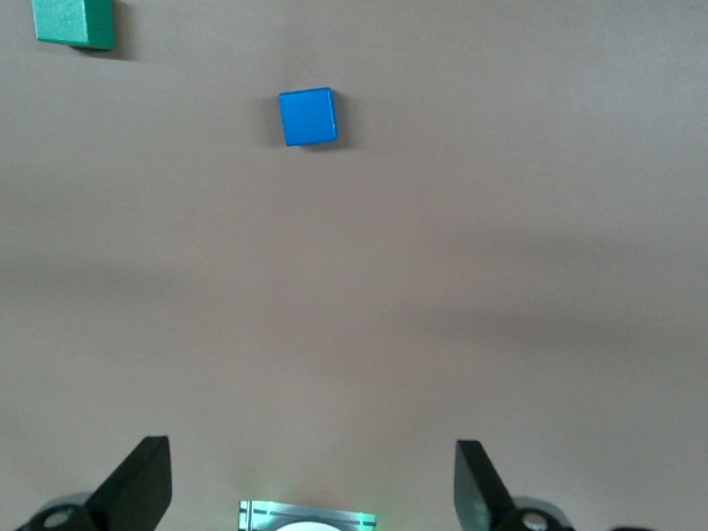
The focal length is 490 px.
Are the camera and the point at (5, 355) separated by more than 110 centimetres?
No.

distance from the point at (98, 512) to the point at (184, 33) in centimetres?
They're about 48.5 centimetres apart.

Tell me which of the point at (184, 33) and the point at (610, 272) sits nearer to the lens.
The point at (184, 33) is nearer.

